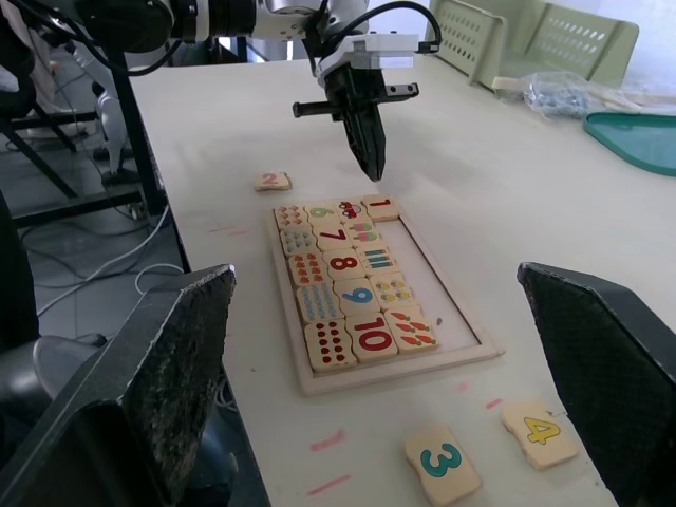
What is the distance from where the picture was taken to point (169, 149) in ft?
1.543

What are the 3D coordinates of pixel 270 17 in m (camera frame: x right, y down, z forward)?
(-0.061, -0.213, 0.375)

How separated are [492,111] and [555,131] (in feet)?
0.307

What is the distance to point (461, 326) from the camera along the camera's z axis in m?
0.285

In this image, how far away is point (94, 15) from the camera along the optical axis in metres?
0.306

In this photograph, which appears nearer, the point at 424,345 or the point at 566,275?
the point at 566,275

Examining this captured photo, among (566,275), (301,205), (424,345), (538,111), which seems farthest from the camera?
(538,111)

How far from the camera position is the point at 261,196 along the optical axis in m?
0.403

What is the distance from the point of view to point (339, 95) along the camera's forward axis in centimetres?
38.8

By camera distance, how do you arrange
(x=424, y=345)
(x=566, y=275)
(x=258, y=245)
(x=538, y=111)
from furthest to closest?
(x=538, y=111), (x=258, y=245), (x=424, y=345), (x=566, y=275)

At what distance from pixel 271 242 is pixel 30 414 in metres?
0.248

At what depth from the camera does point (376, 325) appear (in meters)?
0.277

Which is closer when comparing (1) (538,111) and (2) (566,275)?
(2) (566,275)

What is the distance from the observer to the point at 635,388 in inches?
2.48

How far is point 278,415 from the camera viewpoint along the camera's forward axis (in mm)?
230

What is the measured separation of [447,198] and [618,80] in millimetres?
501

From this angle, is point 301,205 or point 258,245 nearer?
point 258,245

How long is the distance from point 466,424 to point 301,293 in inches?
5.37

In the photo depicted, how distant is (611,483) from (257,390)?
0.658ft

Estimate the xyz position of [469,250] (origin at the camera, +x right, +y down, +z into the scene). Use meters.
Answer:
(0.112, 0.001, 0.351)

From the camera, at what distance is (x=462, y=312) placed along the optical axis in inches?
11.57

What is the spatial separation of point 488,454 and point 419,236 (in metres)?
0.187

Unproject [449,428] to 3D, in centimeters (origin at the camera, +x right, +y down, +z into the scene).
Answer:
(6.2, 9.9, 22.9)
